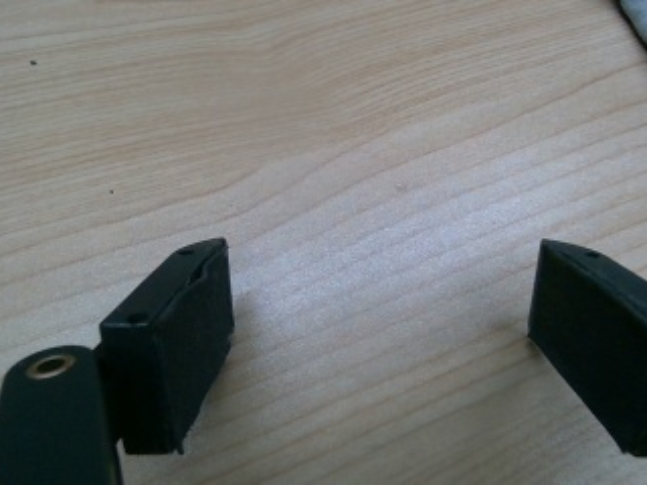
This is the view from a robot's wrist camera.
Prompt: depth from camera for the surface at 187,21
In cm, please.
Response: It's about 15.6 centimetres away.

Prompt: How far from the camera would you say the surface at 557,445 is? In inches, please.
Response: Around 3.6 inches.

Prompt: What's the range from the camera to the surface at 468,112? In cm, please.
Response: The depth is 13.6 centimetres.

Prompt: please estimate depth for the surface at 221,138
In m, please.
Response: 0.131 metres, roughly.

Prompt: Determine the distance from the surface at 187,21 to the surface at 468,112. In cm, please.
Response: About 10.3 centimetres apart.

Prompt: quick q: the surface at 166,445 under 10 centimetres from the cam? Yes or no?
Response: Yes

